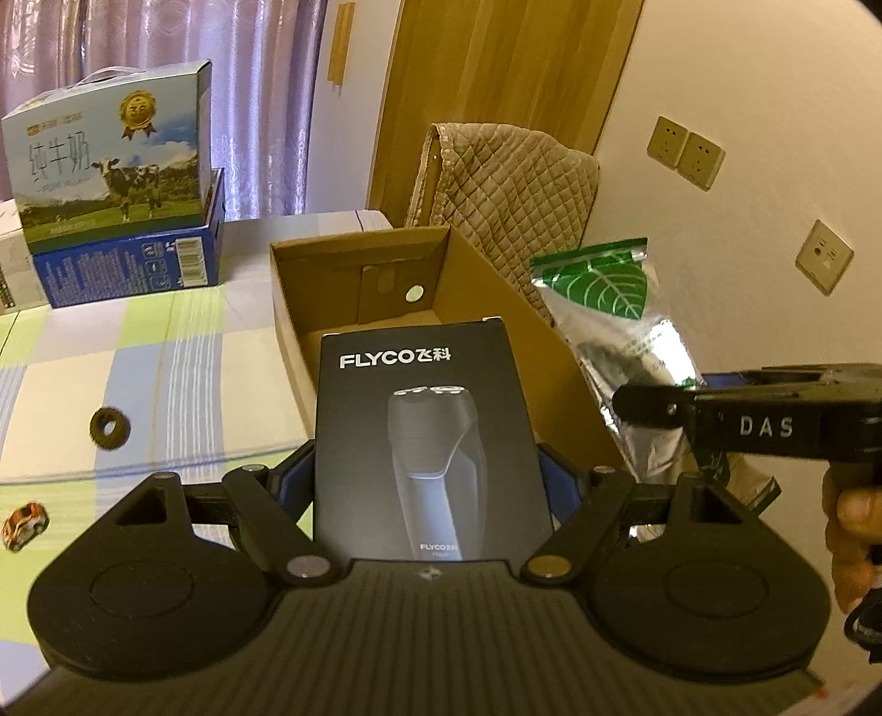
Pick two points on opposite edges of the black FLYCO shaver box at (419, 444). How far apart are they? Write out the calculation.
Actual size ≈ 7.4 cm
Opposite edges: (316, 444), (534, 444)
Size in pixels = 534 − 316 = 218 px
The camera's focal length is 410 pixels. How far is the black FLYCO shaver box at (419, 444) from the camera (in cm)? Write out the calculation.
Depth = focal length × actual size / size in pixels = 410 × 7.4 / 218 = 13.9 cm
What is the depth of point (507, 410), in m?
0.14
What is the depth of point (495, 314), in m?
0.43
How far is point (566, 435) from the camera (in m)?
0.36
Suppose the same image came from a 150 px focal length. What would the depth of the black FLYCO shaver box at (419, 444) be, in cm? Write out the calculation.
Depth = focal length × actual size / size in pixels = 150 × 7.4 / 218 = 5.1 cm
